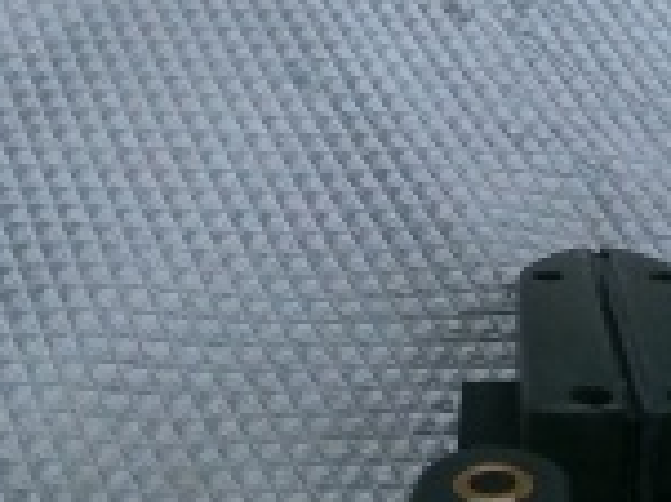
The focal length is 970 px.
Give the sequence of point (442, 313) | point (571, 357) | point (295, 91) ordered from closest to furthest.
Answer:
point (571, 357), point (442, 313), point (295, 91)

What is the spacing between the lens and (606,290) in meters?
0.10

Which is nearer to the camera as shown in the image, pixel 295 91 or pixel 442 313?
pixel 442 313

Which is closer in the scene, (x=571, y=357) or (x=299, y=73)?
(x=571, y=357)

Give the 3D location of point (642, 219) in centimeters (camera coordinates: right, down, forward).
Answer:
(4.2, -0.4, 12.9)

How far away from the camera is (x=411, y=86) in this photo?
140mm

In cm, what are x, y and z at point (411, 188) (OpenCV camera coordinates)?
(1.1, -0.8, 13.1)

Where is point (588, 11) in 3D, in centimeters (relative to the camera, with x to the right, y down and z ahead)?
(3.9, -3.7, 14.5)

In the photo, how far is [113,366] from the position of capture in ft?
0.40

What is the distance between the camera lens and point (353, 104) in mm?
138

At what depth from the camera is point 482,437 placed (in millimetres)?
85

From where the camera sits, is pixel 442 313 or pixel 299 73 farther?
pixel 299 73

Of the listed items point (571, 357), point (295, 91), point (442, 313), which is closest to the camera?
point (571, 357)

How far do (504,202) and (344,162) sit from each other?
0.88 inches

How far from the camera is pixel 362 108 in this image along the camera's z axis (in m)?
0.14

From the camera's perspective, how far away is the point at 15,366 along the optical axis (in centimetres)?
12.3

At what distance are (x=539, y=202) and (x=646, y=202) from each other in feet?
0.05

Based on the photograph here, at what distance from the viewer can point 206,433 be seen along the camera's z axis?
0.388ft

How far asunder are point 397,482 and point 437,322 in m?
0.03

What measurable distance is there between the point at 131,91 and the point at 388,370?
55 millimetres

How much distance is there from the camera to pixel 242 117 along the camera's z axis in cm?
13.9

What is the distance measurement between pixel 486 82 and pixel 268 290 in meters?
0.04
